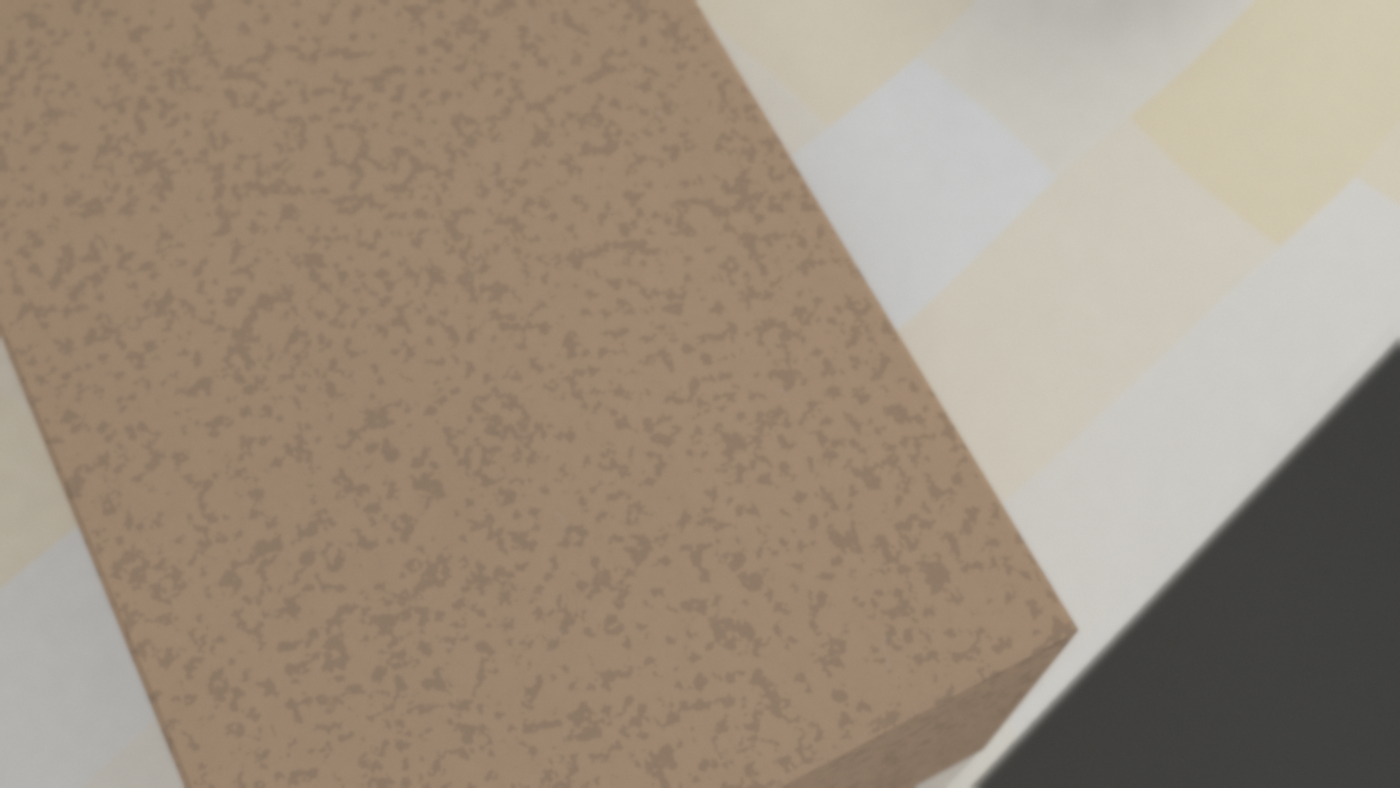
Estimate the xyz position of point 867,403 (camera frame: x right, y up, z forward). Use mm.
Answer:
(17, -1, 187)

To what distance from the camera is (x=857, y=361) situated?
0.618ft

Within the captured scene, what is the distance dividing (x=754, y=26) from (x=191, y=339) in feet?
0.40

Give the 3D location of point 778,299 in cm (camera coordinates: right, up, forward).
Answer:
(0.8, 1.0, 19.1)

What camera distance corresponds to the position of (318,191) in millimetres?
196

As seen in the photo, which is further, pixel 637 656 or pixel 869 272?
pixel 869 272

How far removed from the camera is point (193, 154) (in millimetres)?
197

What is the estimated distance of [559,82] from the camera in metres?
0.20

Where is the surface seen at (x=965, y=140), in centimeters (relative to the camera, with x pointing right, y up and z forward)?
(4.0, 3.8, 27.2)

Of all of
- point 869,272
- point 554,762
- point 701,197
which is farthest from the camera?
point 869,272

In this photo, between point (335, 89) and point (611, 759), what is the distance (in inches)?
3.18

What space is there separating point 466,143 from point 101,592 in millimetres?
91

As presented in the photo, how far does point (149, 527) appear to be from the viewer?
0.18 metres

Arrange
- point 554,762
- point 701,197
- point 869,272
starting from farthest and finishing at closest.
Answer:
1. point 869,272
2. point 701,197
3. point 554,762

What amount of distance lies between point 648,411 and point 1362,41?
0.501 feet

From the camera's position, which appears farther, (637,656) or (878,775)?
(878,775)

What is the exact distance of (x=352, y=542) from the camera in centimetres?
18.1

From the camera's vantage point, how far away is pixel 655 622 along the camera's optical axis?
0.18 m

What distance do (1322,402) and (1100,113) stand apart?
5.5 cm

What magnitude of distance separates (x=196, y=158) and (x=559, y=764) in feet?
0.26

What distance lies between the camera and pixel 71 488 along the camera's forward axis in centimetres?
18.3

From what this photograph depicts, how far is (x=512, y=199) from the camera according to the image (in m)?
0.20
